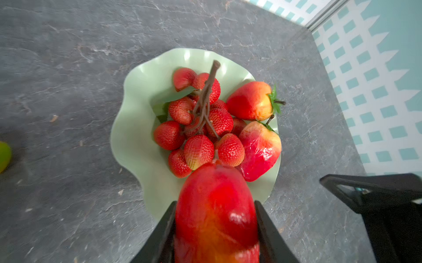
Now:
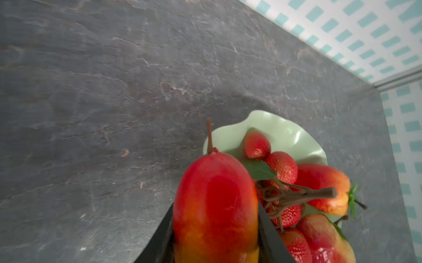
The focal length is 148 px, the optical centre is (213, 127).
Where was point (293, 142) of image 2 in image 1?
[223, 73]
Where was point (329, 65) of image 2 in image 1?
[259, 12]
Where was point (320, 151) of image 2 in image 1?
[249, 75]
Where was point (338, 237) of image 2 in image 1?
[264, 129]
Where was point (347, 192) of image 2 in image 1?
[267, 94]
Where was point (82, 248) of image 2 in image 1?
[27, 210]
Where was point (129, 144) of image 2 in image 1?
[56, 109]
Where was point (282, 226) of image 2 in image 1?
[216, 133]
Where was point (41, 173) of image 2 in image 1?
out of view
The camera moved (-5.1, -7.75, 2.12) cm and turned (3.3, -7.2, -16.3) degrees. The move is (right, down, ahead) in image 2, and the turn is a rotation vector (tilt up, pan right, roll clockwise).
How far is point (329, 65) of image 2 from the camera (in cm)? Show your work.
Same point in image 1: (259, 12)
Lens distortion: small, but non-square pixels can throw off triangulation
Estimated depth ≈ 41.6 cm
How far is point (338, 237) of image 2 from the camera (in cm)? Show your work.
Same point in image 1: (264, 129)
Lens distortion: small, but non-square pixels can throw off triangulation
Estimated depth ≈ 16.1 cm
